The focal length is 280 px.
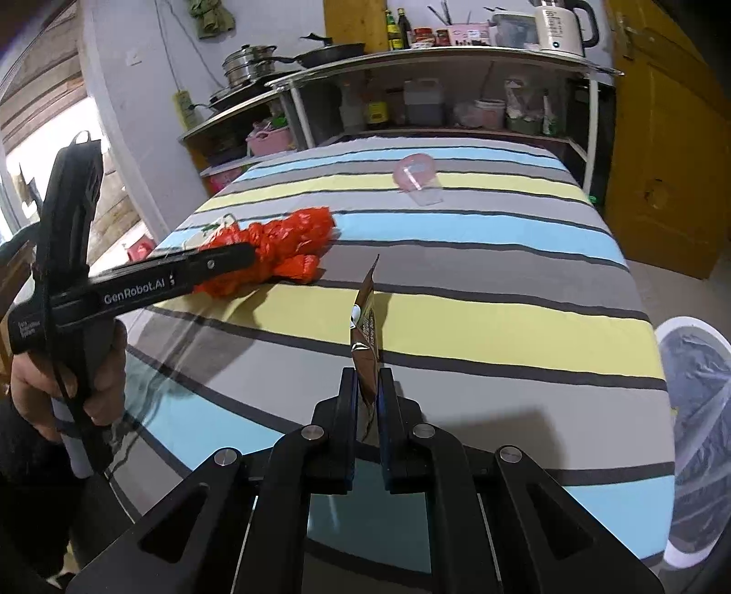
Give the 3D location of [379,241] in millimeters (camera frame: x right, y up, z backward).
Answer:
(13, 53, -223)

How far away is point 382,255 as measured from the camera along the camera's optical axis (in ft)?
0.688

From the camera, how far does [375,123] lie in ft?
3.423

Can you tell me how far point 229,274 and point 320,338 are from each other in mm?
90

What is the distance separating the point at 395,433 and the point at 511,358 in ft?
0.279

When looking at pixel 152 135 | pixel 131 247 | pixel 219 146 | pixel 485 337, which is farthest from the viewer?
pixel 131 247

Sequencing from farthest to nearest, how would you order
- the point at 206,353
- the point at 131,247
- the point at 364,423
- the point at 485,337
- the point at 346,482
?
the point at 131,247
the point at 206,353
the point at 485,337
the point at 364,423
the point at 346,482

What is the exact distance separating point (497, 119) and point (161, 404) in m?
1.252

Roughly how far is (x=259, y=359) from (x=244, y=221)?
0.730 ft

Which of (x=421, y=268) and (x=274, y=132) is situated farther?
(x=274, y=132)

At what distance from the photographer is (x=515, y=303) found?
0.153 metres

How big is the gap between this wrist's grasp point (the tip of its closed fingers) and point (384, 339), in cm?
3.4

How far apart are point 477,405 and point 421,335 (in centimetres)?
5.1

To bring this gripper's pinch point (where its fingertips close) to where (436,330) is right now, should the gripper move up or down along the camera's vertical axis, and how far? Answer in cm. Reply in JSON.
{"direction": "up", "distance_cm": 2.4}

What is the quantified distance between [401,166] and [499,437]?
24.7 cm

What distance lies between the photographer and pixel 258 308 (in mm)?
198

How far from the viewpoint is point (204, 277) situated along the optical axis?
5.95 inches

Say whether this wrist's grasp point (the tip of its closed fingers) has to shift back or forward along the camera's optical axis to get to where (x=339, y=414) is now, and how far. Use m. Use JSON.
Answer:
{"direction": "back", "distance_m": 0.041}

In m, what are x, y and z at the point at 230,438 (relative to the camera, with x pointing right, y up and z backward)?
(-0.072, -0.071, -0.128)

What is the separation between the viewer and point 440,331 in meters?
0.151

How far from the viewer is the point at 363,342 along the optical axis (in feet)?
0.412

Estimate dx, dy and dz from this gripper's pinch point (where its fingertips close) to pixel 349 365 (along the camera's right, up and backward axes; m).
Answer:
(-0.009, 0.005, -0.020)

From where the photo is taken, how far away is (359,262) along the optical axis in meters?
0.210

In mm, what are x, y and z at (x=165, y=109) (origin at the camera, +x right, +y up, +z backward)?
(-970, 963, -848)

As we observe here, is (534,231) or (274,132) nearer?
(534,231)

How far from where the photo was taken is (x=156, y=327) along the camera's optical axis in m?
0.211
